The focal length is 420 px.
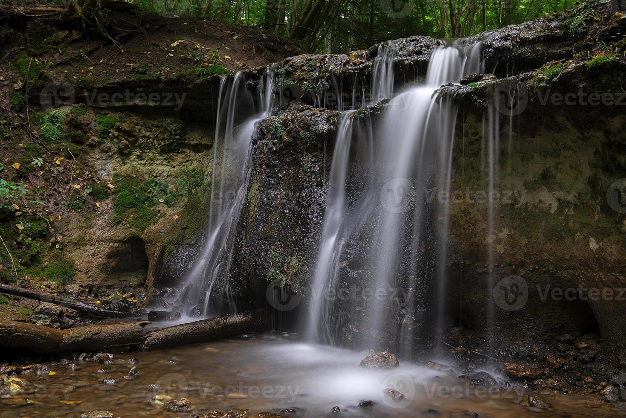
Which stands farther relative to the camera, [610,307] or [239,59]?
[239,59]

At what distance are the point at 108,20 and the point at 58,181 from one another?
3879 millimetres

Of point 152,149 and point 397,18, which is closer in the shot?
point 152,149

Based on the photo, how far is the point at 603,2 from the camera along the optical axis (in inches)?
178

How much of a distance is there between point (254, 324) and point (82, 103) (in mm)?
5598

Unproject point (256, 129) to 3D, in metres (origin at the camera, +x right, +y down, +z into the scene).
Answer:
(-0.85, -1.20, 6.29)

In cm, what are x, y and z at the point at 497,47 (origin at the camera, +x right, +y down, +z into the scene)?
(251, -220, 568)

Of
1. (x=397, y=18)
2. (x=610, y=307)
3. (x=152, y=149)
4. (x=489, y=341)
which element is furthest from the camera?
(x=397, y=18)

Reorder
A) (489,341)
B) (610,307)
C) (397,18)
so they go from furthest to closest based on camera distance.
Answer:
(397,18) > (489,341) > (610,307)

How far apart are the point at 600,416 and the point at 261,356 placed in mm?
3127

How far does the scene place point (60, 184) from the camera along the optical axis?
718cm

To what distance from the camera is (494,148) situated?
441 centimetres

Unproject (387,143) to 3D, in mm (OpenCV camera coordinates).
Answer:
(908, -793, 5078)

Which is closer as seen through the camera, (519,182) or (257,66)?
(519,182)

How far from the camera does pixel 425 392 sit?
12.1 ft

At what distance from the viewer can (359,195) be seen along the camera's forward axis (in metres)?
5.22

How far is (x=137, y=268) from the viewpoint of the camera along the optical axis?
24.9ft

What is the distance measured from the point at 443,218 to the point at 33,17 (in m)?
8.89

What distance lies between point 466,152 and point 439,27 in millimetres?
13633

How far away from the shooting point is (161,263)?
743 cm

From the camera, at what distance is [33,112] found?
24.8 ft

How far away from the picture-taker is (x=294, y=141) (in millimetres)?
5707

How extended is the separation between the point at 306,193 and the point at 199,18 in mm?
6915
